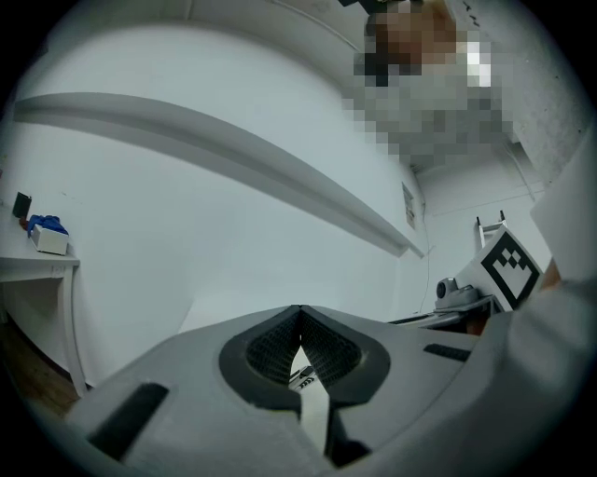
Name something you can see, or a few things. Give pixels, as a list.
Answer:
- knife [303, 376]

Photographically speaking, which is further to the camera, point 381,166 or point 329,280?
point 381,166

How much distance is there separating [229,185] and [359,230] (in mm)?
948

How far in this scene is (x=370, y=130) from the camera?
4.169 feet

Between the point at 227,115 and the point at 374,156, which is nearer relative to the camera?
the point at 227,115

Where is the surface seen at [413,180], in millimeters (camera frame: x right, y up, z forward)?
(1941, 964, 1914)

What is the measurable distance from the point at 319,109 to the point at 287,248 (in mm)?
1023

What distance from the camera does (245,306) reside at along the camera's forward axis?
568 mm

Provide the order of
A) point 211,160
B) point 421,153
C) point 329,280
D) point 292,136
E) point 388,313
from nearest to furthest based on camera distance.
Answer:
1. point 211,160
2. point 292,136
3. point 329,280
4. point 388,313
5. point 421,153

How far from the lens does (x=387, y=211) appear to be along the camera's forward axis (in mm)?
1050

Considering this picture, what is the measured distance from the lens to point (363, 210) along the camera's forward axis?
3.108 feet

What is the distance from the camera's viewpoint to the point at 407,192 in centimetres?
155.5

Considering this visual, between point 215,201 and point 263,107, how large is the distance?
0.55 metres

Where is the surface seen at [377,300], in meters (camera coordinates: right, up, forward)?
(0.690, -0.567, 1.095)

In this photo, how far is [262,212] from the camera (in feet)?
2.21

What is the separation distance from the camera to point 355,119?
1.12m

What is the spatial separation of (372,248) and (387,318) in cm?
77.3

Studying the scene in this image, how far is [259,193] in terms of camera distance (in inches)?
26.77
